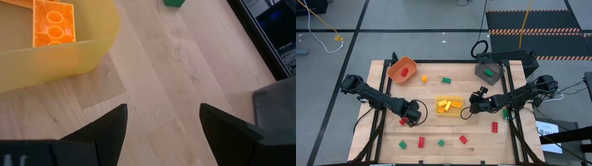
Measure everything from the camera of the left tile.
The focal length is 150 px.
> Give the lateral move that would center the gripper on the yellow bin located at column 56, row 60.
0.071 m to the left
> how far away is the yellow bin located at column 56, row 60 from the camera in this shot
Approx. 0.096 m
